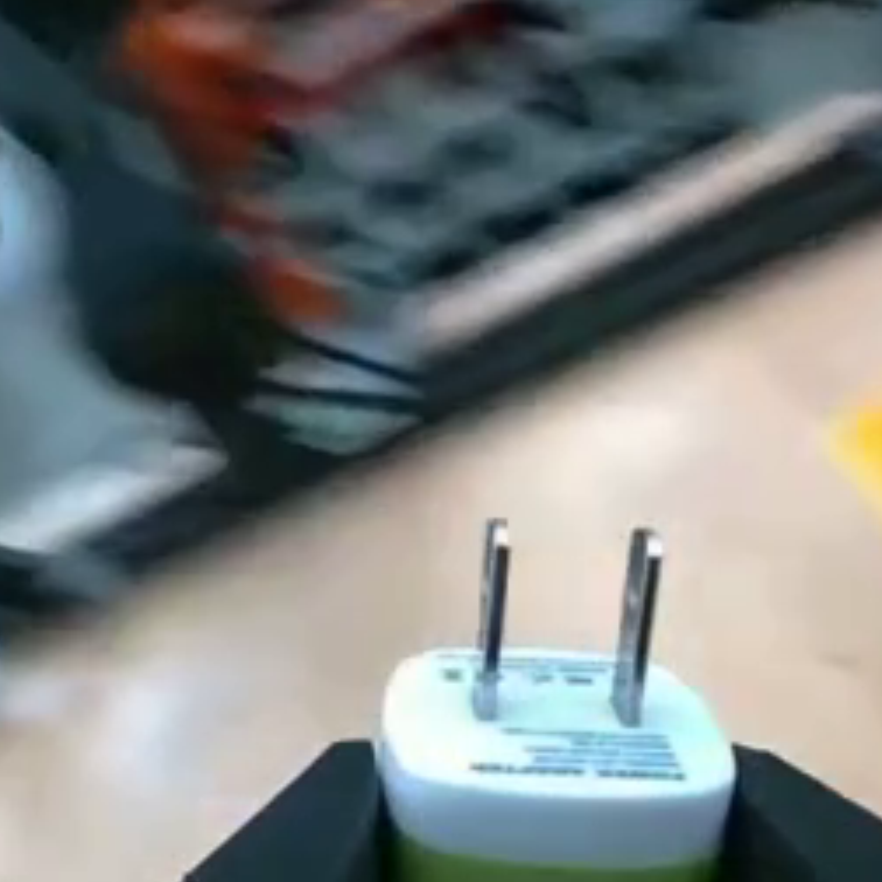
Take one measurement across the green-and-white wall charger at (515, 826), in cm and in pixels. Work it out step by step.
Real size ≈ 2.5 cm
Endpoints: (397, 826), (722, 826)
Size in pixels = 722 − 397 = 325 px
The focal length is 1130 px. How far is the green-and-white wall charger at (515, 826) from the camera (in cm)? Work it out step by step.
Distance = focal length × real size / size in pixels = 1130 × 2.5 / 325 = 8.7 cm
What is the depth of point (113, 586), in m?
0.59
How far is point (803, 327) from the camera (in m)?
0.47
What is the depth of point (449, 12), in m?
1.97
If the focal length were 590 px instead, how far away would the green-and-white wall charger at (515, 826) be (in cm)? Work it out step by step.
Distance = focal length × real size / size in pixels = 590 × 2.5 / 325 = 4.5 cm
